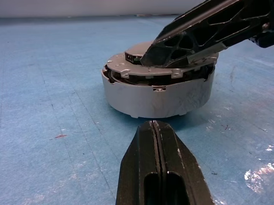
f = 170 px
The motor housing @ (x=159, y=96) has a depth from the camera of 117 millimeters.
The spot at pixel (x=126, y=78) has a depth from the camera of 122 millimeters.
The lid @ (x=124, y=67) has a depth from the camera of 126 millimeters.
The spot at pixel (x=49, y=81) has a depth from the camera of 194 millimeters.
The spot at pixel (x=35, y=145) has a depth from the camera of 117 millimeters.
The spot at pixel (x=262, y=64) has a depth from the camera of 272 millimeters.
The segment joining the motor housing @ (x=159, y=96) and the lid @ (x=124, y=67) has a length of 34 millimeters.
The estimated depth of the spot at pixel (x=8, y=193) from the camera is 91 millimeters.
